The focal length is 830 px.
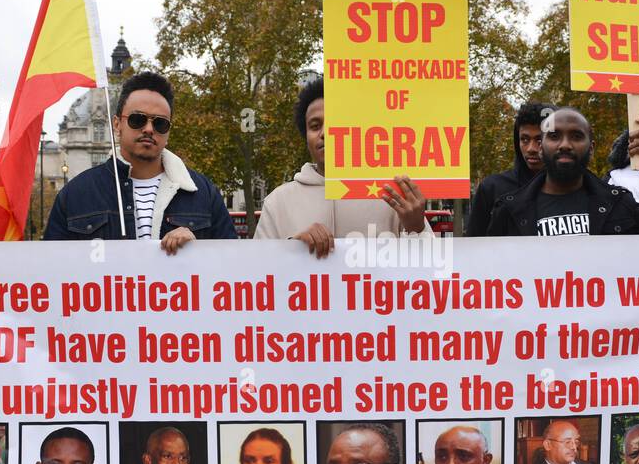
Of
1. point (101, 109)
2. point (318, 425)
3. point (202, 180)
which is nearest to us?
point (318, 425)

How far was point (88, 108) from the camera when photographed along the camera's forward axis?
7370 cm

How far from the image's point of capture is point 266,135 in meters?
26.8

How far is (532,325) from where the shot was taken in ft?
10.4

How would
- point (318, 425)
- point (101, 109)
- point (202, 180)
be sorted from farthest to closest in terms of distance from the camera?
point (101, 109) → point (202, 180) → point (318, 425)

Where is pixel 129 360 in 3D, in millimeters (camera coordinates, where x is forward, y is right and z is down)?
(3176, -711, 488)

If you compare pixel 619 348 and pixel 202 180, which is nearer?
pixel 619 348

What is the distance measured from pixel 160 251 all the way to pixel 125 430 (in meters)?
0.69

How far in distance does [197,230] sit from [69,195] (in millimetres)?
561

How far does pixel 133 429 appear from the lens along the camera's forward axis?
125 inches

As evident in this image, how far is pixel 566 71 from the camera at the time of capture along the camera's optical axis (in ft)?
85.4

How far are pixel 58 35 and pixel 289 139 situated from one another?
2204 cm

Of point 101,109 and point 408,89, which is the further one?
point 101,109

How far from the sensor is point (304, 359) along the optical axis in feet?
10.4

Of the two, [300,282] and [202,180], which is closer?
[300,282]

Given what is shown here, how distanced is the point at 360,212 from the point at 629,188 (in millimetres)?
1244

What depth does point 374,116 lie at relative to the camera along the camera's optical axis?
10.6 ft

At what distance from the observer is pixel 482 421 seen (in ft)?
10.3

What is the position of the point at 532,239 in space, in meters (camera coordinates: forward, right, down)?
(3.15, 0.82, 0.03)

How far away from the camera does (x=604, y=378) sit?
10.4 ft

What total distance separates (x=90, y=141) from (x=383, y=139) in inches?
2937

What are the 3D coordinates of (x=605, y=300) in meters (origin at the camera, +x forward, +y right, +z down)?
(3.16, 1.12, 0.27)

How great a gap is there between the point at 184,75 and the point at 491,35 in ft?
31.8
